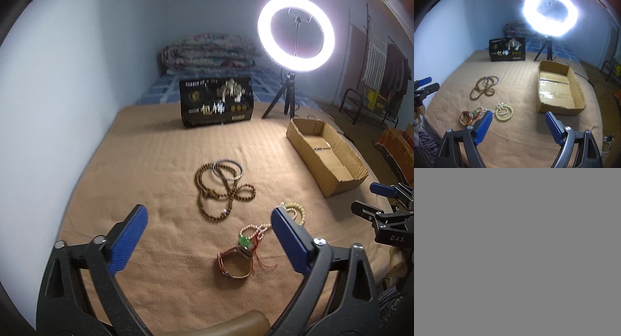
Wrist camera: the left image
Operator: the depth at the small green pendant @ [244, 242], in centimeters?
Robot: 25.1 cm
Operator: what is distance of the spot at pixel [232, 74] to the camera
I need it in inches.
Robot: 41.4 in
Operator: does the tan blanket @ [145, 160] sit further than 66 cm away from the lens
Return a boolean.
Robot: false
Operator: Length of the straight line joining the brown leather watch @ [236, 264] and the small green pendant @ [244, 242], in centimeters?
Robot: 4.3 cm
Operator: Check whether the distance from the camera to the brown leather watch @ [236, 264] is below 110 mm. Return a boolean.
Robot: false
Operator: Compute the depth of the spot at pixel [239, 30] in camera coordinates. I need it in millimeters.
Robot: 1089 mm
